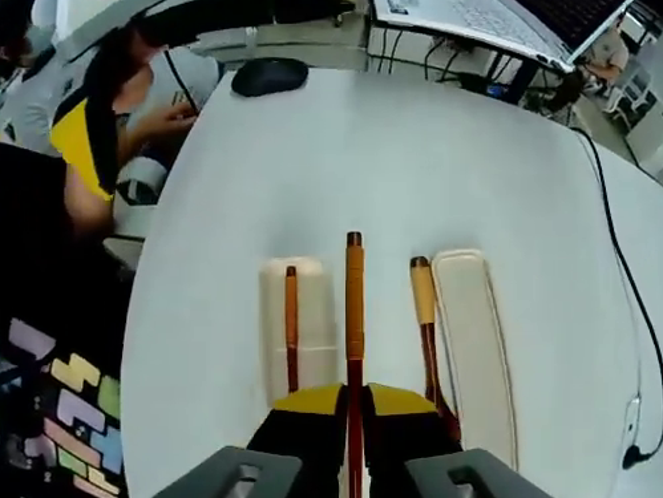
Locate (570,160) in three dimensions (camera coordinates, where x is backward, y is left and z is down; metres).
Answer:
(-0.293, -0.357, -0.142)

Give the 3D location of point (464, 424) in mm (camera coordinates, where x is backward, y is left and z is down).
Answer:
(-174, -104, 141)

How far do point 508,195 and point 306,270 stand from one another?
0.228 meters

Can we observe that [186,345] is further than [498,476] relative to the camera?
Yes

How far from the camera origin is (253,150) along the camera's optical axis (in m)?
0.274

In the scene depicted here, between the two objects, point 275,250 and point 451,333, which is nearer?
point 451,333

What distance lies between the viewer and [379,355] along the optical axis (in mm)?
198

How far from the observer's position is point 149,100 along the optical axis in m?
0.452

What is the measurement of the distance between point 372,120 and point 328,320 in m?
0.224

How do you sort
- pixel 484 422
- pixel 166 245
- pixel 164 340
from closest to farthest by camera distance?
pixel 484 422 < pixel 164 340 < pixel 166 245

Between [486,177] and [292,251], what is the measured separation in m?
0.220

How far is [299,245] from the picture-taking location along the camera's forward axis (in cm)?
23.3

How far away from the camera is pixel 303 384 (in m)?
0.188

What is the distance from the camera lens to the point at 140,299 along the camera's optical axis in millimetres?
212

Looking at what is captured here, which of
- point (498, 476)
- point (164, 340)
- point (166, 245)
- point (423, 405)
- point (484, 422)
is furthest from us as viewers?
point (166, 245)

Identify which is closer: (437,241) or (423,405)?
(423,405)

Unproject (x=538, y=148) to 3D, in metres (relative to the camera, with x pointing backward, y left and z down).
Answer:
(-0.295, -0.285, -0.146)

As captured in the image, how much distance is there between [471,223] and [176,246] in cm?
27.8

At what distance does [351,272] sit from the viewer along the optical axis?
13.9cm

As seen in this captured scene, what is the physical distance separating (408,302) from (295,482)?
18.2 cm

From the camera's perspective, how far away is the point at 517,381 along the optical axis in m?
0.185

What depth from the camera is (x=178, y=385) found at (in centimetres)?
18.5

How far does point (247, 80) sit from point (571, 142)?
0.503 metres
